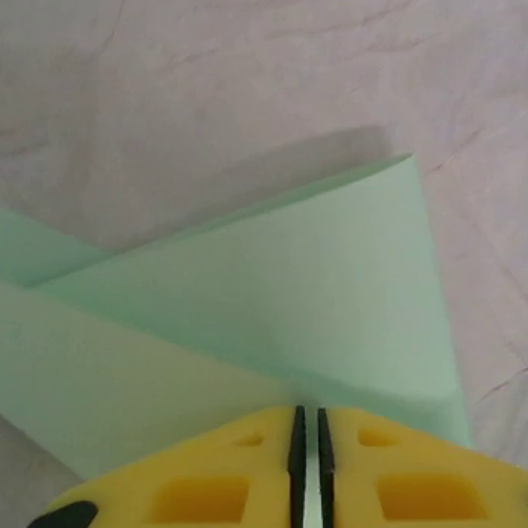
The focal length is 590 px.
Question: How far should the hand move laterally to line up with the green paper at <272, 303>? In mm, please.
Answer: Maybe 6 millimetres to the left.

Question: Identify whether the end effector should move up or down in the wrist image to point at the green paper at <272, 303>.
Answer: Nudge it up.

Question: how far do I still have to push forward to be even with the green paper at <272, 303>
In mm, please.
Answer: 14 millimetres more.

